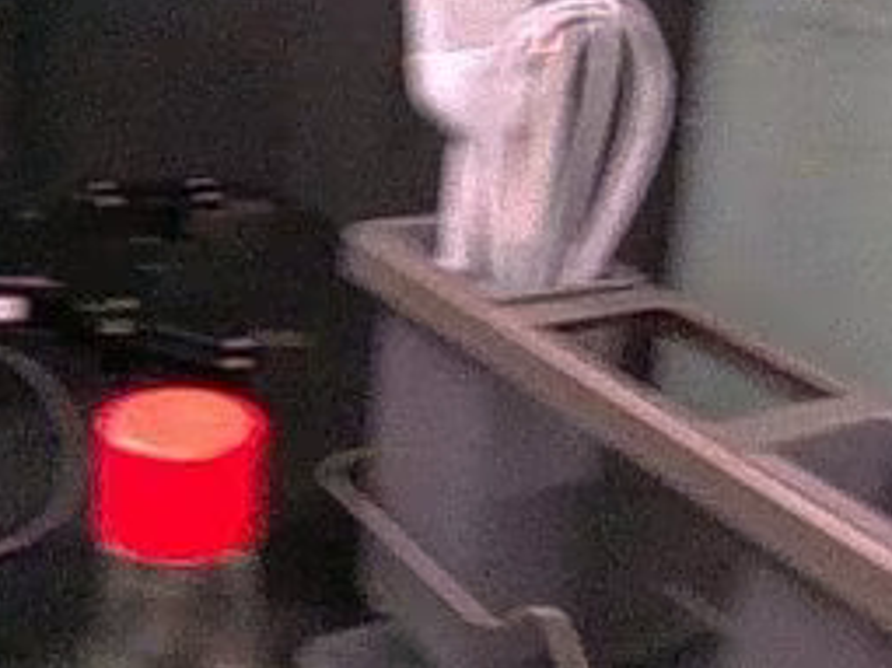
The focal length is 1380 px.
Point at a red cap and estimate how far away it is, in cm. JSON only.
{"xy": [176, 445], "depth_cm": 24.6}
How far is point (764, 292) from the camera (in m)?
1.012
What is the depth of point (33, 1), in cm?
89.4
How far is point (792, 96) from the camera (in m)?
0.973
